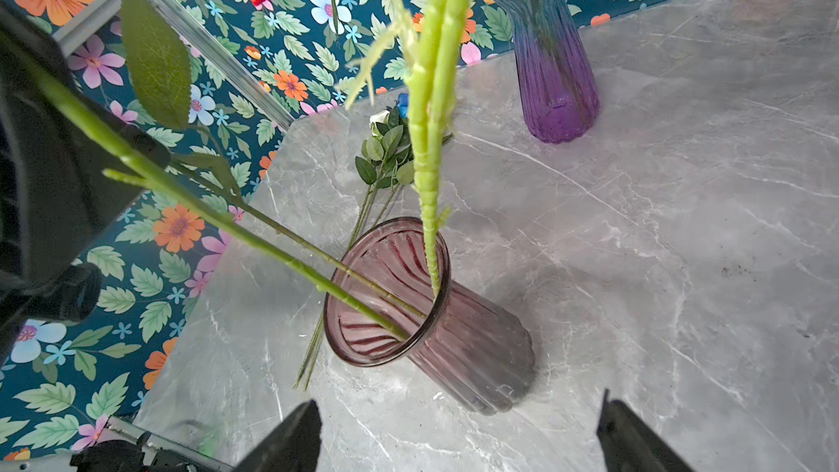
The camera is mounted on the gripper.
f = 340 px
If the robot picked up the dark plum ribbed vase near x=476, y=346, which way would it have to carry it in the image to reach the blue-purple vase near x=552, y=65, down or up? up
camera-relative depth of the dark plum ribbed vase near x=476, y=346 versus the blue-purple vase near x=552, y=65: farther or closer? closer
Are the fingers to the left of the dark plum ribbed vase near x=476, y=346? Answer yes or no. Yes
With the gripper not moving, is it right or left that the blue-purple vase near x=552, y=65 must go in the image to align with it? left
